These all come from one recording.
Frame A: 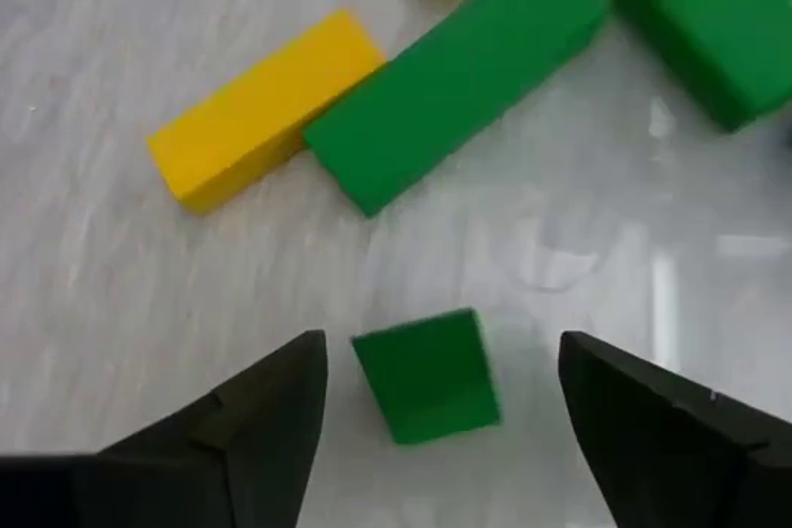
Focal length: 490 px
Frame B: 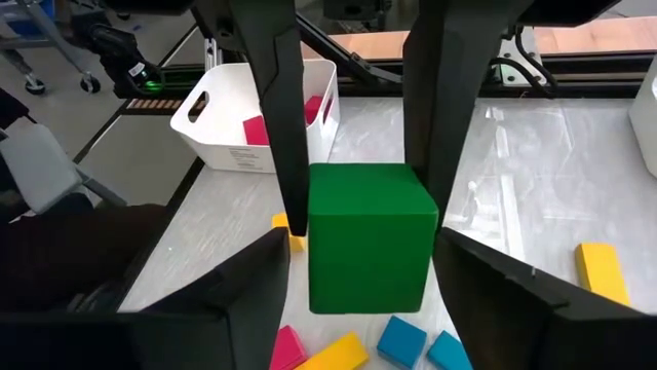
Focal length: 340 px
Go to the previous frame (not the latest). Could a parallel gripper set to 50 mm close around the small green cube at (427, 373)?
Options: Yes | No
Yes
